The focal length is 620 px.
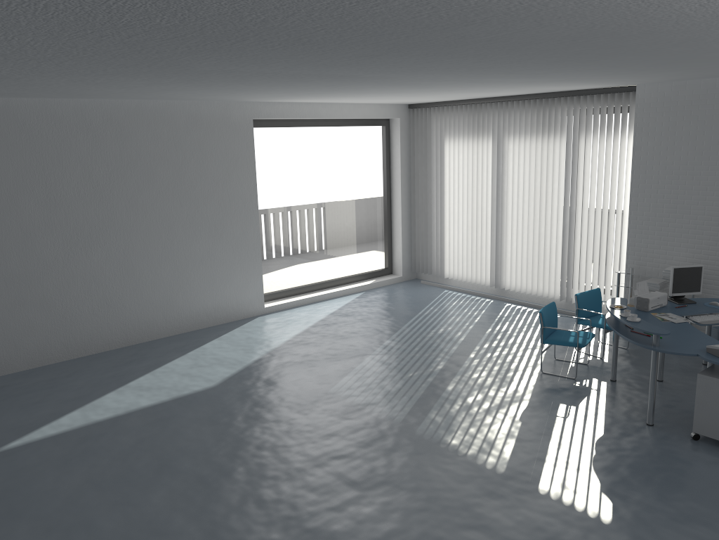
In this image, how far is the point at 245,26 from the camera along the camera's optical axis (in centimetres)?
311

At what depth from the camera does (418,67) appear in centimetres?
517

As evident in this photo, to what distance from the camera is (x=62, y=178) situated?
7.55 m

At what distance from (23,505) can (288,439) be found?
213 cm

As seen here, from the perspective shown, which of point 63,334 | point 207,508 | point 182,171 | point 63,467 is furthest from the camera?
point 182,171

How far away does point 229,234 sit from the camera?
9.13m

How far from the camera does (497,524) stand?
4304mm

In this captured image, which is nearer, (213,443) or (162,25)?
(162,25)

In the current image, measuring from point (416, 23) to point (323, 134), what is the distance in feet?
24.1

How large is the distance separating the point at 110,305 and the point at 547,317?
5486mm

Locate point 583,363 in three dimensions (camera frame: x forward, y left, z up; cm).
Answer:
(723, -260, -109)

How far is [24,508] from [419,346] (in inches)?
186

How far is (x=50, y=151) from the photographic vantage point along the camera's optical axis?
7.42m

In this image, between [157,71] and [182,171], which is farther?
[182,171]

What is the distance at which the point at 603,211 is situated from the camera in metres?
8.62

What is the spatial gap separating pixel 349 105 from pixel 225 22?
7408 millimetres

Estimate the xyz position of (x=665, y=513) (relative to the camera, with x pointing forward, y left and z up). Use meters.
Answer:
(4.37, -2.15, -1.71)

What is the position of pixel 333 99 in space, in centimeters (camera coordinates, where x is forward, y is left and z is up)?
(909, 37, 249)

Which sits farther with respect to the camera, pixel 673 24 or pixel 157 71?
pixel 157 71

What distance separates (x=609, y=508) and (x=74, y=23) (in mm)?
4499

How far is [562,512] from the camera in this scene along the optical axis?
14.5ft

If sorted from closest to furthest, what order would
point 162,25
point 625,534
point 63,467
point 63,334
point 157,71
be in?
1. point 162,25
2. point 625,534
3. point 157,71
4. point 63,467
5. point 63,334

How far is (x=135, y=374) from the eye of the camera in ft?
24.0
